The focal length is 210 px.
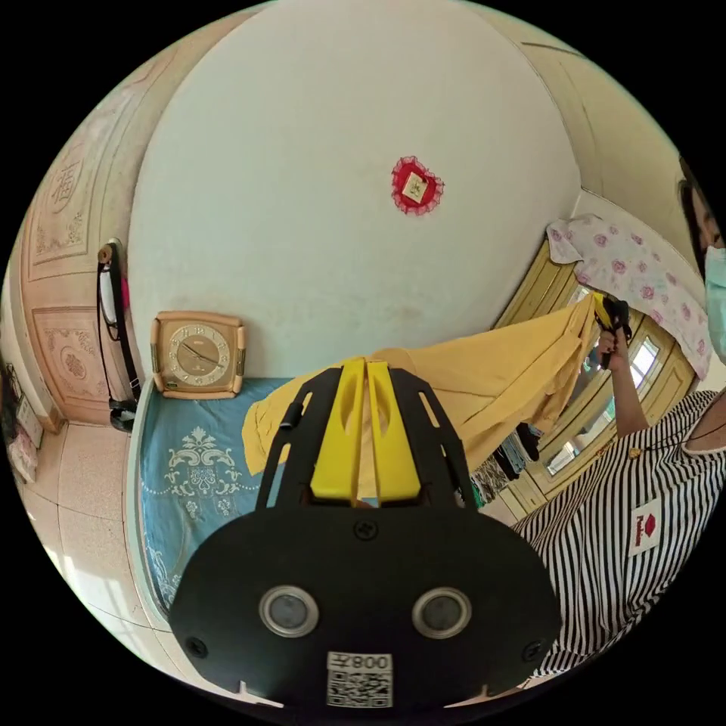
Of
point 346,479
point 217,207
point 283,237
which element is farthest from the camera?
point 283,237

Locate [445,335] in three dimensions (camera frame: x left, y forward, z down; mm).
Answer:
(-531, 1340, -231)

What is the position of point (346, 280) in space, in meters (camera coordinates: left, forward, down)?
(0.072, 0.793, -0.355)

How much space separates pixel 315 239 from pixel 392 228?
31.0cm

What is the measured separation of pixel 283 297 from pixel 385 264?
43.3 centimetres

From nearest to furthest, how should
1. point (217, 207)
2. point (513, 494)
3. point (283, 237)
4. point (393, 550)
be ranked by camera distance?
point (393, 550)
point (217, 207)
point (283, 237)
point (513, 494)

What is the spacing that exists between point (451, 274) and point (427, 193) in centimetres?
46.4

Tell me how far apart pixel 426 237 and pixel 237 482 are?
117.1 cm

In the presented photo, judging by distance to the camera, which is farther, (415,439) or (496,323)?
(496,323)

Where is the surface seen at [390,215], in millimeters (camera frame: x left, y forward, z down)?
(-98, 679, -585)

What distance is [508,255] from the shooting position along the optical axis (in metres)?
1.089

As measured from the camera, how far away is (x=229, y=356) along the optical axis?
69.9 centimetres

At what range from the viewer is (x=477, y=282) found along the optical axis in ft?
3.741

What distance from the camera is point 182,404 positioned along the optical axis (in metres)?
0.629

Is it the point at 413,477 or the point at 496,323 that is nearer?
the point at 413,477

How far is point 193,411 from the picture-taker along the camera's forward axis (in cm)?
63.5

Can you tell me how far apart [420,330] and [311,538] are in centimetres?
123.4

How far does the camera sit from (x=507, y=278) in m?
1.244

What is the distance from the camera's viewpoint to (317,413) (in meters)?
0.087

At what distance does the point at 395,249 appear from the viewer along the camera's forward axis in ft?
2.599

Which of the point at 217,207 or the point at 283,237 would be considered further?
the point at 283,237

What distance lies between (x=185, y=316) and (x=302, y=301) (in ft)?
1.409

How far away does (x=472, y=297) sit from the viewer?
1211mm
